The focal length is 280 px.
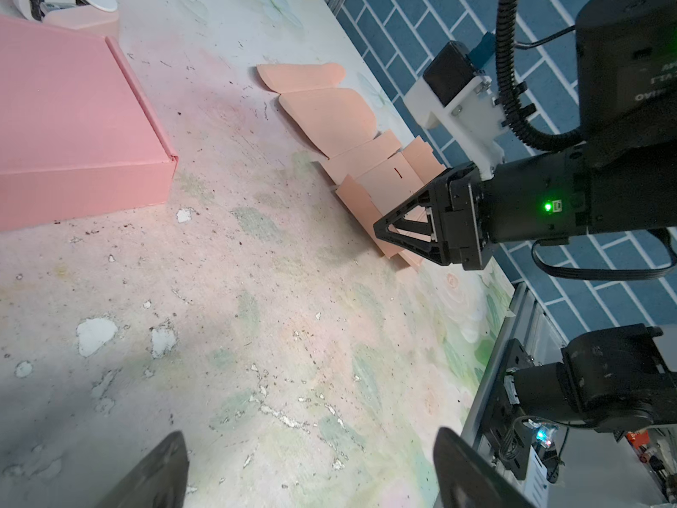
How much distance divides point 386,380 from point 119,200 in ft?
0.864

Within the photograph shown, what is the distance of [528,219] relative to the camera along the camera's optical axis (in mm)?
219

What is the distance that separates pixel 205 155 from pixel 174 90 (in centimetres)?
7.3

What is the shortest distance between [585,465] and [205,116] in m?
0.694

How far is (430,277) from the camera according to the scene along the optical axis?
418 mm

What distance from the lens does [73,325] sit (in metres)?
0.143

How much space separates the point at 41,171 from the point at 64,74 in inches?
2.82

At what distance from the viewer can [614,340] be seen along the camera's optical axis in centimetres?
32.8

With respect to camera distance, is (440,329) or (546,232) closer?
(546,232)

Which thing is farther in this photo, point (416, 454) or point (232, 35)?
point (232, 35)

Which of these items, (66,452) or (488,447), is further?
(488,447)

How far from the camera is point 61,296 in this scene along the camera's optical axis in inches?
5.73

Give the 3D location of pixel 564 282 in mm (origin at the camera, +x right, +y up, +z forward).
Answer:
(448, -56, 622)

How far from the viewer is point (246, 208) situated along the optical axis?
10.33 inches

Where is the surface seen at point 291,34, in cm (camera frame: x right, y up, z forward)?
(-8.1, 33.0, 48.5)

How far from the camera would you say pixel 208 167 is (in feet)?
0.836

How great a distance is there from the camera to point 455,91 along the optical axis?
0.225 m

